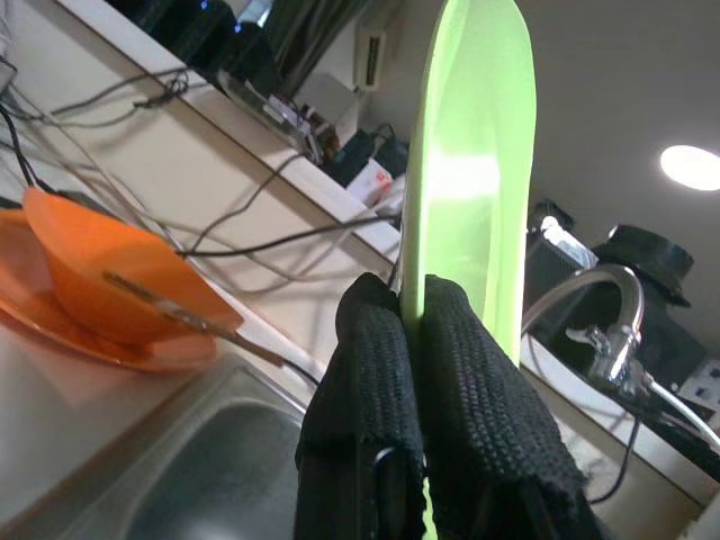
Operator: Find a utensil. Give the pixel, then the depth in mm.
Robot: (194, 321), 339 millimeters
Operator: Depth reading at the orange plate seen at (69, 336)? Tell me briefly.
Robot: Approximately 318 millimeters.
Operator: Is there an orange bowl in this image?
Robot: Yes
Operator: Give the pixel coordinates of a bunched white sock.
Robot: I don't see any bunched white sock in this image.
